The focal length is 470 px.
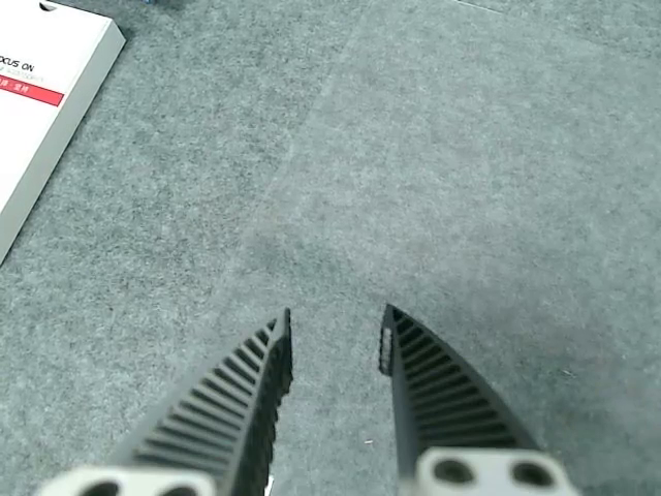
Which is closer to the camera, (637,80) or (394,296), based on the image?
(394,296)

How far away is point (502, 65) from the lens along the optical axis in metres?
0.31

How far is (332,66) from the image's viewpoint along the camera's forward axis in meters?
0.32

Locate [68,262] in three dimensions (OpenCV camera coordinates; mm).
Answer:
(-162, 8, 292)

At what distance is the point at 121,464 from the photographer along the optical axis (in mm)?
76

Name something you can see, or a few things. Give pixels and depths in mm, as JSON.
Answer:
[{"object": "flat white box", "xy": [41, 98], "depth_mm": 301}]

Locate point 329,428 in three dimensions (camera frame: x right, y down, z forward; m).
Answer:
(0.001, 0.098, 0.257)

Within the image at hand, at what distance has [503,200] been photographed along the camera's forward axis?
288mm

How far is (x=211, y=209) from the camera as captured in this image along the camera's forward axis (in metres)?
0.30

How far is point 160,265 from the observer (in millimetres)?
288

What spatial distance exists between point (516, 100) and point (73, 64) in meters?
0.29

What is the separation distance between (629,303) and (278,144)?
232mm

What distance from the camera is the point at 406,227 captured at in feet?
0.94

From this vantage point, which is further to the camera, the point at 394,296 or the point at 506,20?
the point at 506,20

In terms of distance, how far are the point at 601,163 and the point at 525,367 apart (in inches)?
5.39

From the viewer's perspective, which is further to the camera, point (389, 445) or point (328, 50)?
point (328, 50)

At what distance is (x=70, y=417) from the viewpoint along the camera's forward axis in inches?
10.46
